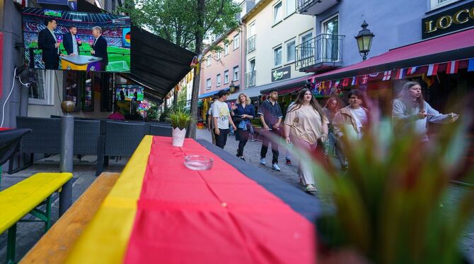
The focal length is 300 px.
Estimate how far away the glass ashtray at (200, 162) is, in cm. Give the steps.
Edge pixels: (183, 162), (213, 162)
Actual size ≈ 17.1 cm
Apparent size = 213 - 183 = 30 px
Depth = focal length · actual size / apparent size = 300 · 17.1 / 30 = 171.0 cm
